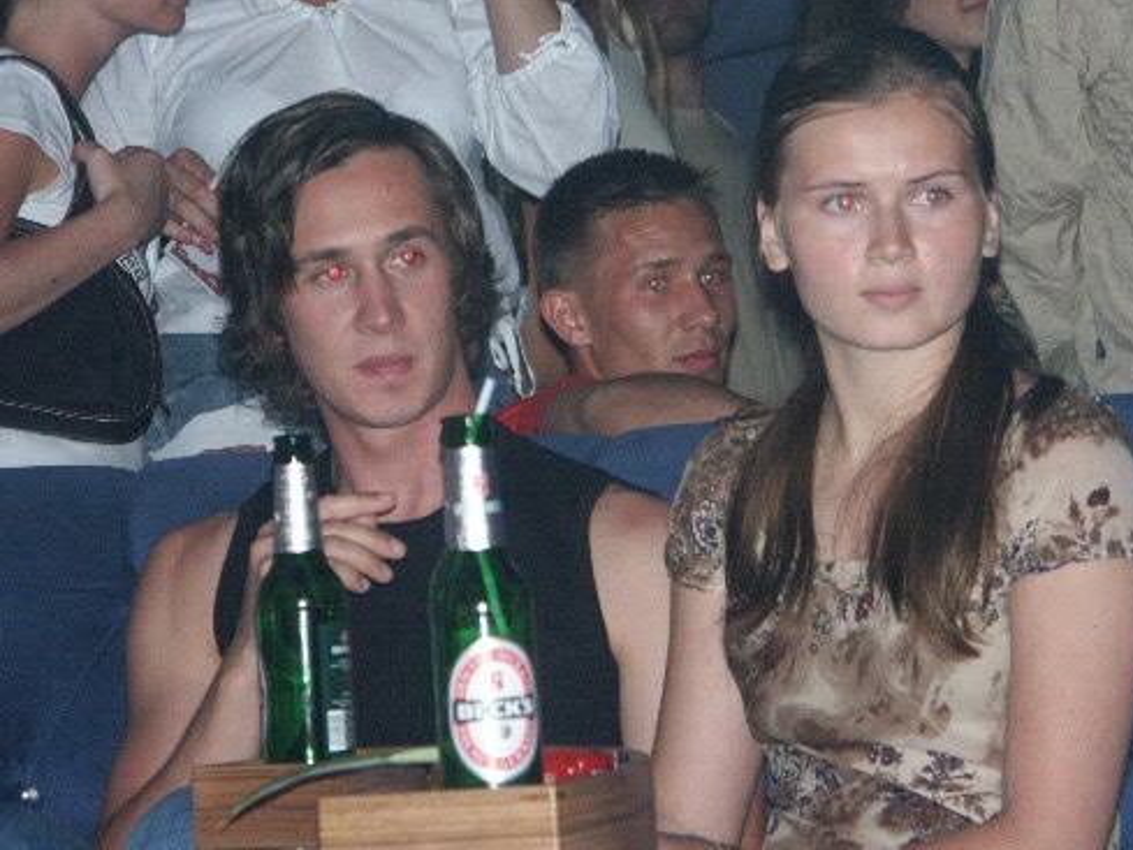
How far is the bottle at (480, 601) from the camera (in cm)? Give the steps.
Edge pixels: (468, 414), (492, 789)
Physical span ≈ 22.0 cm
Apparent span = √((492 − 468)² + (789 − 414)²) = 376 px
Focal length ≈ 6060 px
Distance = focal length × physical span / apparent span = 6060 × 22.0 / 376 = 354.6 cm
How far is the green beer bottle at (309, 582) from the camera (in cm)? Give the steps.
Edge pixels: (297, 434), (309, 763)
Physical span ≈ 22.2 cm
Apparent span = √((309 − 297)² + (763 − 434)²) = 329 px
Distance = focal length × physical span / apparent span = 6060 × 22.2 / 329 = 408.9 cm
